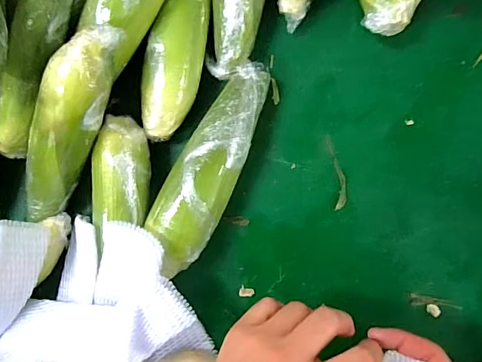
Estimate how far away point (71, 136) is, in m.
0.40
